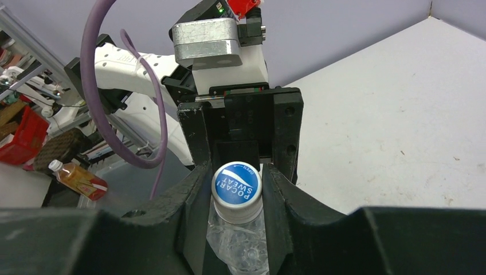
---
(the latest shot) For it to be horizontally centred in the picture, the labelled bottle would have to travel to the right.
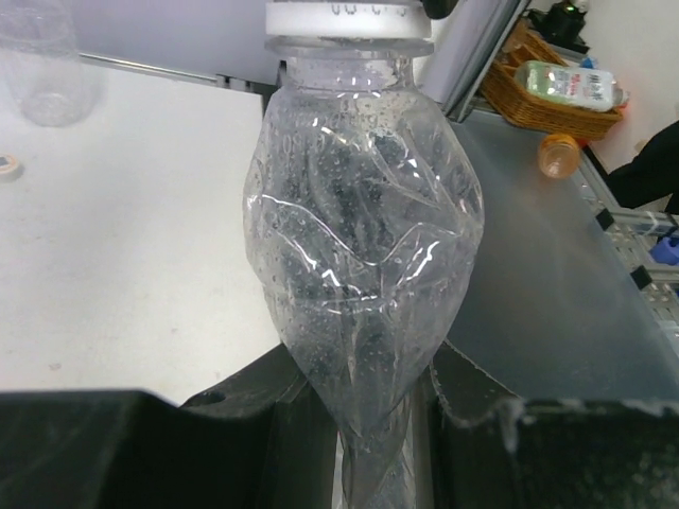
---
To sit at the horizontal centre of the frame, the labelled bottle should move left.
